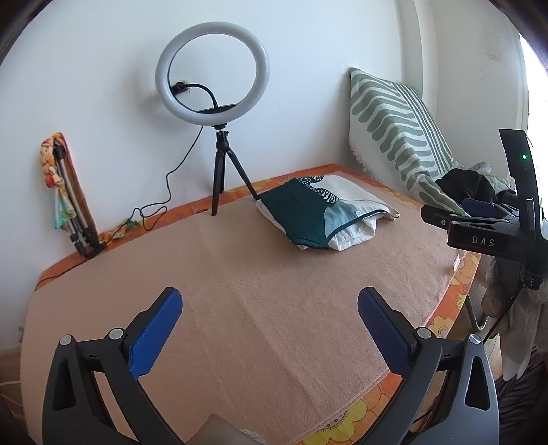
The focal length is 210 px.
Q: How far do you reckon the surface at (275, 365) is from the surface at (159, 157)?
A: Approximately 54.7 cm.
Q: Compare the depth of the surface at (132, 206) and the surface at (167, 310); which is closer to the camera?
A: The surface at (167, 310), I think.
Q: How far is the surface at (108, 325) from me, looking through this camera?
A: Somewhere near 24.4 cm.
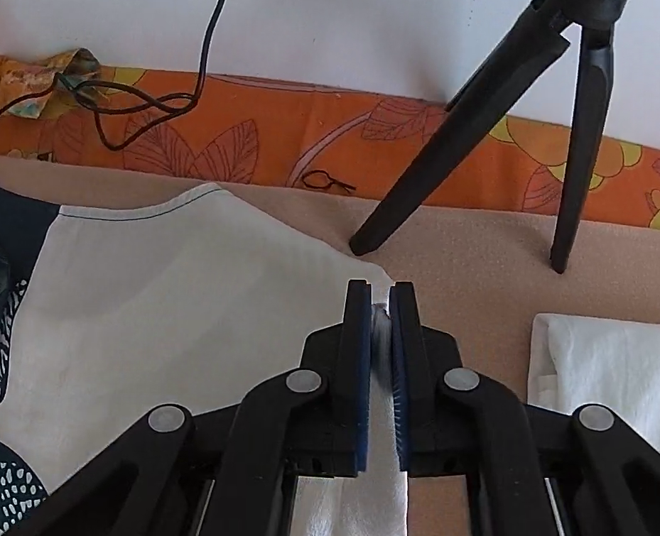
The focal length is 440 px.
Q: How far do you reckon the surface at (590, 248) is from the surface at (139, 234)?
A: Approximately 28.5 cm.
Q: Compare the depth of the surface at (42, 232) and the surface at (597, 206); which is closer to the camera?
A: The surface at (42, 232), I think.
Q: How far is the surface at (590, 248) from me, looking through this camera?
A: Somewhere near 26.1 cm.
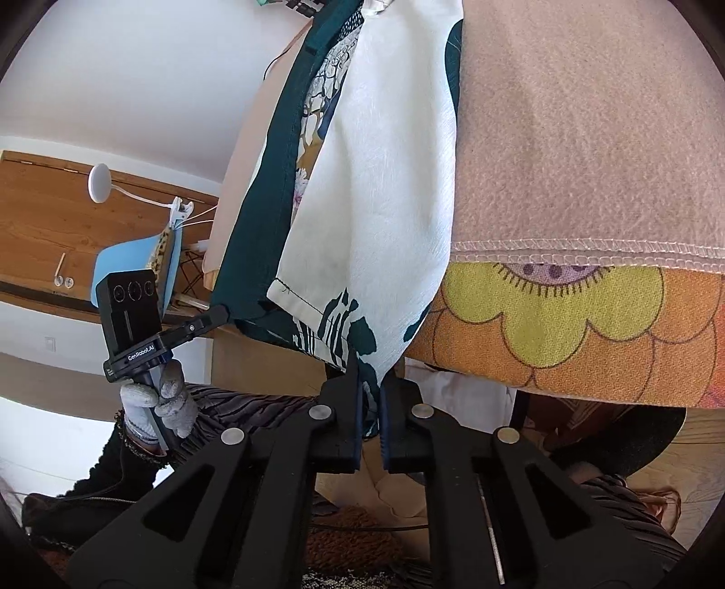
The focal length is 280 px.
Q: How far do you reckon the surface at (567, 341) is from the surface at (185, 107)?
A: Approximately 129.7 cm.
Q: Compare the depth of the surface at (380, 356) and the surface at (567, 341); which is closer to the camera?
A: The surface at (567, 341), I think.
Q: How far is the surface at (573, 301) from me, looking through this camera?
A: Somewhere near 7.4 cm.
